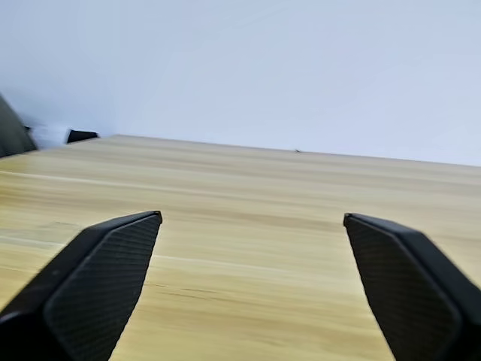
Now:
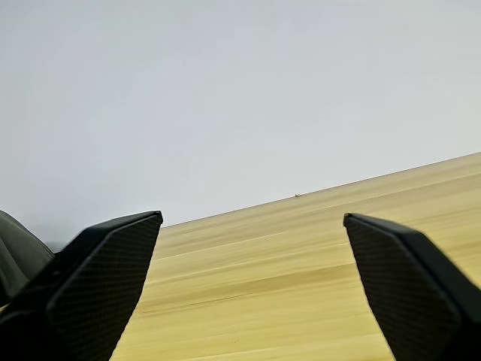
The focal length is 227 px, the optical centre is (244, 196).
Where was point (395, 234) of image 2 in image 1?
on the gripper
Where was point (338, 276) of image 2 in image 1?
[336, 230]
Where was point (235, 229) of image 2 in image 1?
[235, 164]
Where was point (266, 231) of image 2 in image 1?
[267, 175]
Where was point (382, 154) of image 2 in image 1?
[391, 139]
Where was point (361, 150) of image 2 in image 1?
[376, 127]
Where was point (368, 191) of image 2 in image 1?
[366, 168]
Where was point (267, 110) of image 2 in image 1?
[306, 49]
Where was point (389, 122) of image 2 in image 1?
[412, 109]
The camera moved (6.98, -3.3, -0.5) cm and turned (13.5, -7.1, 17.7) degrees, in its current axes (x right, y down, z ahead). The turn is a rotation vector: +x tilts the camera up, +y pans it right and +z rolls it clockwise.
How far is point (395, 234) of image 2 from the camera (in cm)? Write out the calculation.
Match in image 1: it moves with the camera, so can't triangulate
Estimated depth ≈ 6.5 cm
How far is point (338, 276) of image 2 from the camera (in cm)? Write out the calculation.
Match in image 1: (336, 230)
Lens distortion: small
Without the rotation = (336, 230) rotated by (-13.5, 7.1, -17.7) degrees = (392, 252)
Shift in x = 392 - 338 = 54 px
Pixels from centre = 392 - 244 = 148 px
Depth = (focal length × move right - pixels from centre × move ahead) / shift = (227 × 6.98 - 148 × (-0.5)) / 54 = (1584.46 - (-74)) / 54 = 1658.46 / 54 = 30.7 cm
